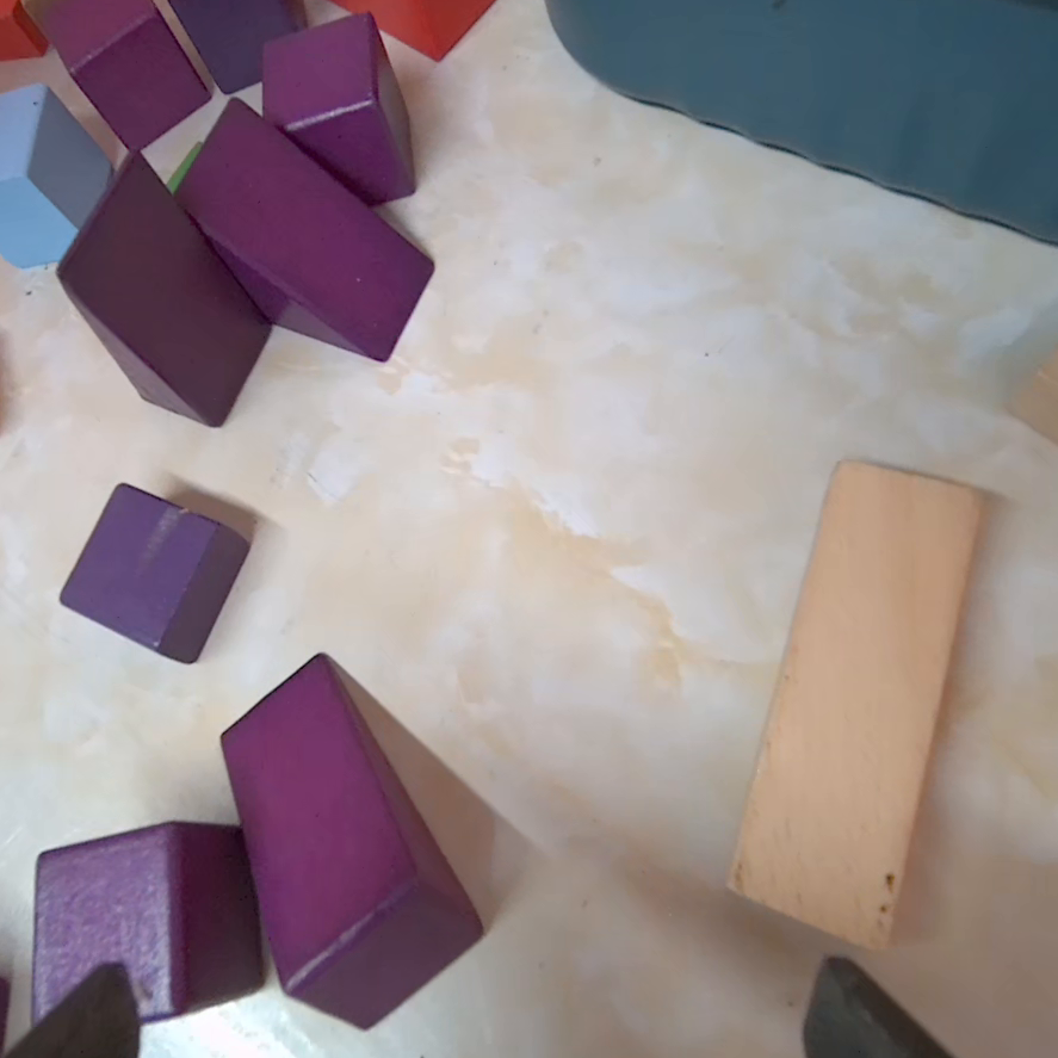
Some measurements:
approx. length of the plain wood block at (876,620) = 7.4 cm
